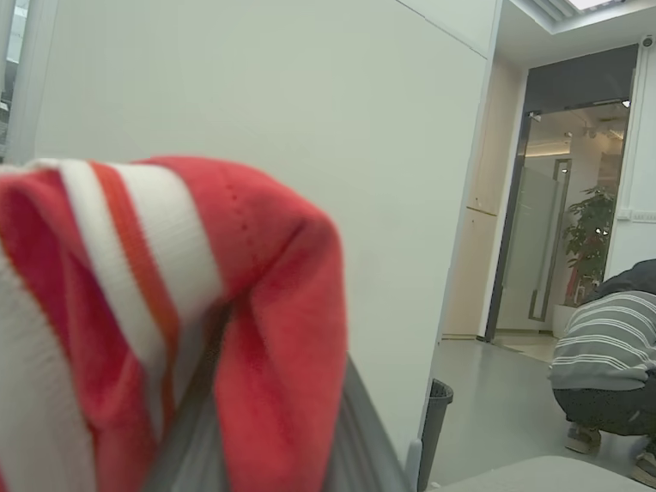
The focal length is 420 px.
The camera sees the point at 476,308 at a depth of 4.00 metres.
The camera sees the point at 651,148 at a depth of 3.48 metres.
The camera sees the point at 515,225 at a depth of 4.05 metres.
The camera sees the point at 547,282 at a depth of 4.11 metres.
